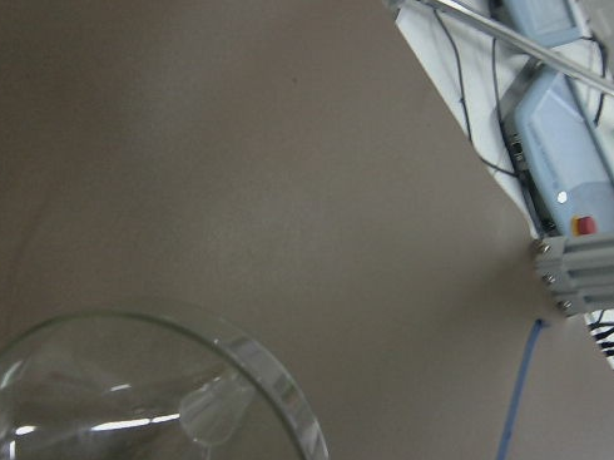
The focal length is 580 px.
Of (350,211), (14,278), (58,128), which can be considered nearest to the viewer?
(14,278)

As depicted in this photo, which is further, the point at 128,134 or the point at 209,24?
the point at 209,24

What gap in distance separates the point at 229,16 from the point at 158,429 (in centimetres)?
20.3

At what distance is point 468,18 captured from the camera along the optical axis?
26.20 inches

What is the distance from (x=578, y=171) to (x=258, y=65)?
62.4 cm

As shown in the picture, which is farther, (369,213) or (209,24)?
(369,213)

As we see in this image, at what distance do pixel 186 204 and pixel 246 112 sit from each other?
64 millimetres

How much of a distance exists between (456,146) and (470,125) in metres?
0.263

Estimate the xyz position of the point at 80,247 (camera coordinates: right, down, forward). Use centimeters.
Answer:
(-8.7, 0.7, 22.7)

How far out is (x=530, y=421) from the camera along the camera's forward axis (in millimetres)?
431

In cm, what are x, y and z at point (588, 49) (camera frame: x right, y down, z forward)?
(48.1, -30.9, 98.8)

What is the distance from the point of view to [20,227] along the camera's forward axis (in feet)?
0.698

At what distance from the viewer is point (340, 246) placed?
32.6 cm

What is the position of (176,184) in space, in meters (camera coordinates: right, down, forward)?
(-0.058, -0.020, 0.261)

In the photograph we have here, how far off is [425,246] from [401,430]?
119 millimetres

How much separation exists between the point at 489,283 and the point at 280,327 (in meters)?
0.204

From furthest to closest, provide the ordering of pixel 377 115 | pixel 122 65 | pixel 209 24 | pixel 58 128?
pixel 377 115
pixel 209 24
pixel 122 65
pixel 58 128

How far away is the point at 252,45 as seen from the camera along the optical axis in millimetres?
310

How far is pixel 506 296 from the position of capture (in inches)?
17.31

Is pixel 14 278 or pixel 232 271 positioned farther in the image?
pixel 232 271

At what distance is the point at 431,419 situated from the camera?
354 mm

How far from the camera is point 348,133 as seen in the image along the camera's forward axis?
34.9 cm

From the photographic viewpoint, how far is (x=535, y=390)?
44.4 centimetres
